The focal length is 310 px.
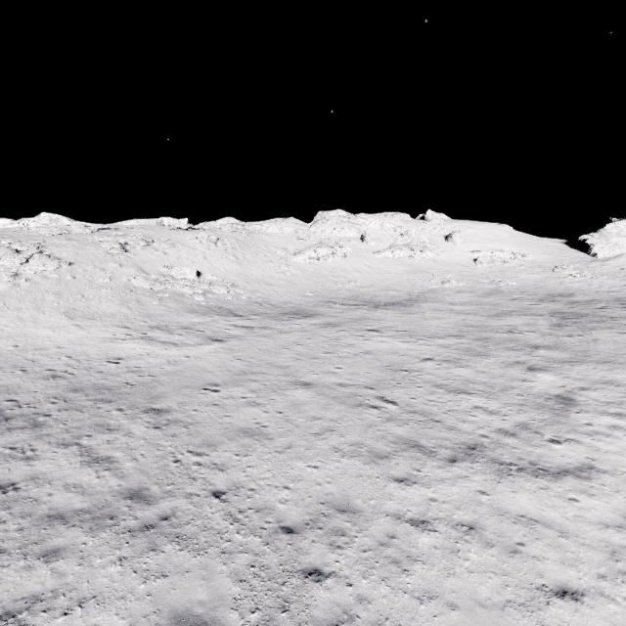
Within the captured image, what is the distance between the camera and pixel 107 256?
32.3 meters

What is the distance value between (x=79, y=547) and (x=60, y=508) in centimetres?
159

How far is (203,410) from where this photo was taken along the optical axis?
12.7m

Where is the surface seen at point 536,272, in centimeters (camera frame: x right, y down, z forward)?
(3631, -659, 5084)

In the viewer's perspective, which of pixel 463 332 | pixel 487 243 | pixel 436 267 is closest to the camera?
pixel 463 332

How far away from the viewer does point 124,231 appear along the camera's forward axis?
41688 mm

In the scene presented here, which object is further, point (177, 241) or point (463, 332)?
point (177, 241)

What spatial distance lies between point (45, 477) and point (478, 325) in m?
27.6

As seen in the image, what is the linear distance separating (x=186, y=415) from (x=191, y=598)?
6.71m

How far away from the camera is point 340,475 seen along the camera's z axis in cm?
989

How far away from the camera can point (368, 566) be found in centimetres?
729

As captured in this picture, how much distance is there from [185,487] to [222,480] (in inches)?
40.2

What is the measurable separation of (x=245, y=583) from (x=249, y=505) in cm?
196

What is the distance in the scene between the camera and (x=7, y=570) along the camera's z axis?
6.52 m

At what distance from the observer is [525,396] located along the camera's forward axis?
1557 cm

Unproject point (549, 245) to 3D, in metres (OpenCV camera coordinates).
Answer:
(47.10, -13.36, 62.41)

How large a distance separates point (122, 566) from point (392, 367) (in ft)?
46.9

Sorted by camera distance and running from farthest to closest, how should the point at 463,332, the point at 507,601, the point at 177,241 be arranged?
the point at 177,241 → the point at 463,332 → the point at 507,601

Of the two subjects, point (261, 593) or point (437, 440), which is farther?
point (437, 440)

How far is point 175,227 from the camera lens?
50531 millimetres

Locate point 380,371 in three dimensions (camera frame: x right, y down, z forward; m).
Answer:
(3.76, 3.22, 17.33)

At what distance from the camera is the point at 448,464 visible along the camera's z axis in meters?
10.9

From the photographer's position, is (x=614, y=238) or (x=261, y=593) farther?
(x=614, y=238)
